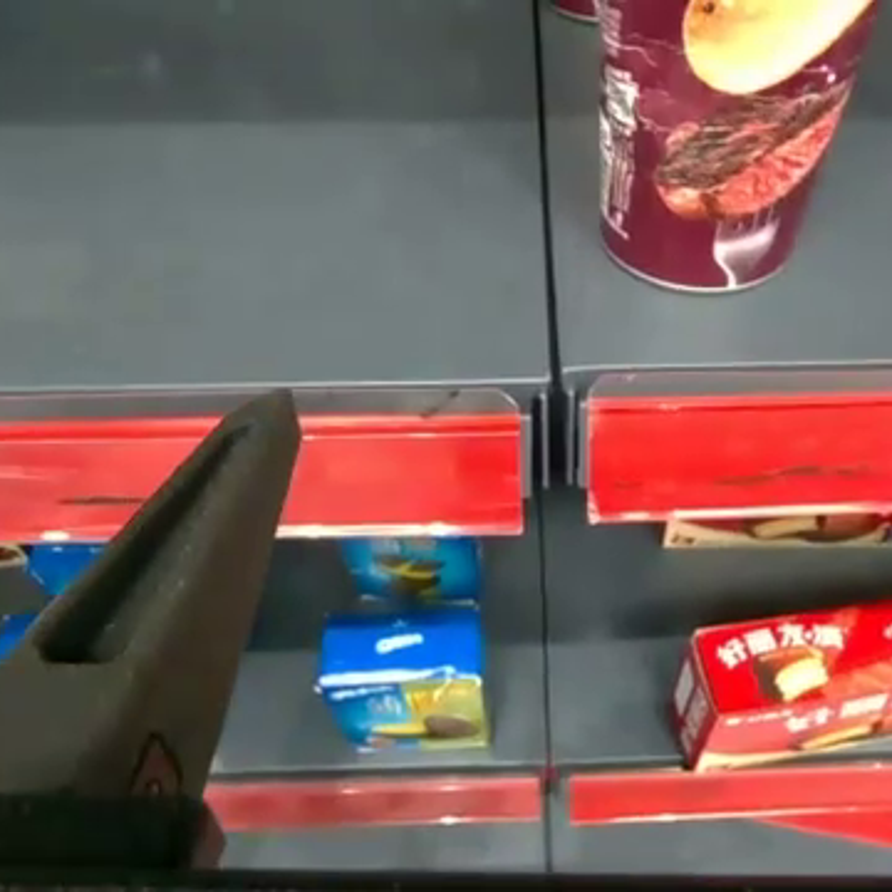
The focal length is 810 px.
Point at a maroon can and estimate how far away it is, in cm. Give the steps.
Pixel: (724, 137)
Edges: (598, 146), (828, 146)
Size in pixels = 828 − 598 = 230 px
Actual size ≈ 6.5 cm
Depth = focal length × actual size ÷ size in pixels = 810 × 6.5 ÷ 230 = 22.9 cm
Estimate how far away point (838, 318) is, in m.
0.25
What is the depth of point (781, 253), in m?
0.25
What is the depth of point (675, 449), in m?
0.24
